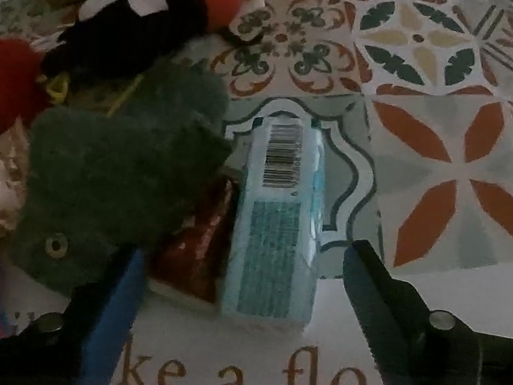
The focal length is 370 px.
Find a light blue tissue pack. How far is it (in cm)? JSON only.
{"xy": [278, 218], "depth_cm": 11.2}
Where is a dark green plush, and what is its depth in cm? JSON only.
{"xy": [119, 158], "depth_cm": 14.6}
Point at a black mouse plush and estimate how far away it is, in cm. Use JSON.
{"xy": [167, 14], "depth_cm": 20.3}
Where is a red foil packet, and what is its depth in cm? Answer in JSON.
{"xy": [197, 254], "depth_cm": 14.7}
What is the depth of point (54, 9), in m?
0.312
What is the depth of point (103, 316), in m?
0.077
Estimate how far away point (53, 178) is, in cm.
14.7
